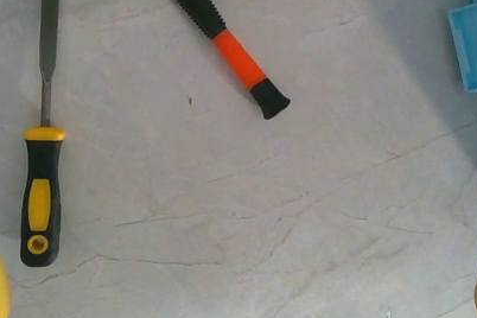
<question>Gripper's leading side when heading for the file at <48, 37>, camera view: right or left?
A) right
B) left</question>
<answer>B) left</answer>
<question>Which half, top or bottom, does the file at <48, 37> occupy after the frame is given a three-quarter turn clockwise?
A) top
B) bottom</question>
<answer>B) bottom</answer>
